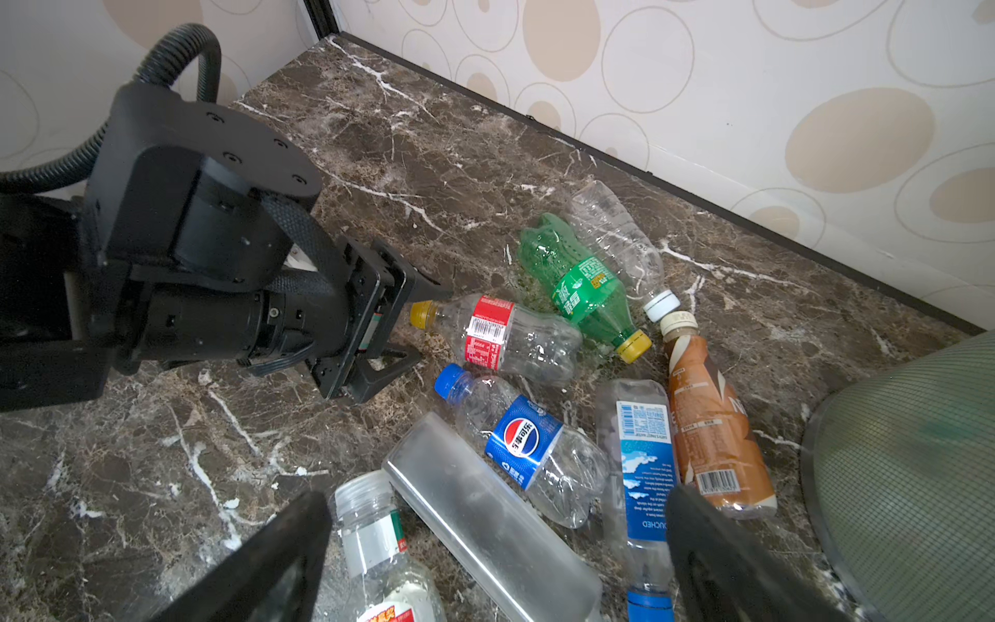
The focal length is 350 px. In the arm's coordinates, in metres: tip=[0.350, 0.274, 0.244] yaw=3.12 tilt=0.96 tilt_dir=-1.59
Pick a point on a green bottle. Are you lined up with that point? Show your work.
Green bottle: pixel (582, 285)
Going straight down, the gripper lands at: (493, 507)
Offset right in the picture: about 0.082 m
Offset up in the picture: about 0.169 m
Picture right, in the arm's axes = (cos(yaw), sin(yaw)) = (cos(3.12), sin(3.12)) = (-1.000, 0.022)
Picture up, in the arm's axes = (-sin(yaw), cos(yaw)) = (-0.022, -1.000)
Move = offset right * picture right + offset up * picture up = 0.082 * (-1.000, 0.022) + 0.169 * (-0.022, -1.000) = (-0.086, -0.167) m
New position = tip + move = (0.350, 0.274) + (-0.086, -0.167) = (0.264, 0.107) m
Length of the move = sqrt((-0.086)^2 + (-0.167)^2) = 0.188 m
Lined up (within 0.02 m)? 0.188 >= 0.02, so no
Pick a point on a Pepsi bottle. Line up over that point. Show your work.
Pepsi bottle: pixel (527, 447)
Going straight down, the gripper lands at: (493, 507)
Offset right in the picture: about 0.026 m
Offset up in the picture: about 0.038 m
Picture right, in the arm's axes = (cos(yaw), sin(yaw)) = (cos(3.12), sin(3.12)) = (-1.000, 0.022)
Picture up, in the arm's axes = (-sin(yaw), cos(yaw)) = (-0.022, -1.000)
Move = offset right * picture right + offset up * picture up = 0.026 * (-1.000, 0.022) + 0.038 * (-0.022, -1.000) = (-0.027, -0.037) m
New position = tip + move = (0.350, 0.274) + (-0.027, -0.037) = (0.323, 0.237) m
Length of the move = sqrt((-0.027)^2 + (-0.037)^2) = 0.046 m
Already lined up (within 0.02 m)? 0.046 >= 0.02, so no
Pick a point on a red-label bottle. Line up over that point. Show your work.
Red-label bottle: pixel (512, 340)
Going straight down, the gripper lands at: (493, 507)
Offset right in the picture: about 0.016 m
Offset up in the picture: about 0.119 m
Picture right, in the arm's axes = (cos(yaw), sin(yaw)) = (cos(3.12), sin(3.12)) = (-1.000, 0.022)
Picture up, in the arm's axes = (-sin(yaw), cos(yaw)) = (-0.022, -1.000)
Move = offset right * picture right + offset up * picture up = 0.016 * (-1.000, 0.022) + 0.119 * (-0.022, -1.000) = (-0.019, -0.119) m
New position = tip + move = (0.350, 0.274) + (-0.019, -0.119) = (0.331, 0.155) m
Length of the move = sqrt((-0.019)^2 + (-0.119)^2) = 0.121 m
Already lined up (within 0.02 m)? 0.121 >= 0.02, so no
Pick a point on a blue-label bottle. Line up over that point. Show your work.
Blue-label bottle: pixel (638, 468)
Going straight down, the gripper lands at: (493, 507)
Offset right in the picture: about 0.109 m
Offset up in the picture: about 0.023 m
Picture right, in the arm's axes = (cos(yaw), sin(yaw)) = (cos(3.12), sin(3.12)) = (-1.000, 0.022)
Picture up, in the arm's axes = (-sin(yaw), cos(yaw)) = (-0.022, -1.000)
Move = offset right * picture right + offset up * picture up = 0.109 * (-1.000, 0.022) + 0.023 * (-0.022, -1.000) = (-0.110, -0.021) m
New position = tip + move = (0.350, 0.274) + (-0.110, -0.021) = (0.240, 0.253) m
Length of the move = sqrt((-0.110)^2 + (-0.021)^2) = 0.112 m
Already lined up (within 0.02 m)? 0.112 >= 0.02, so no
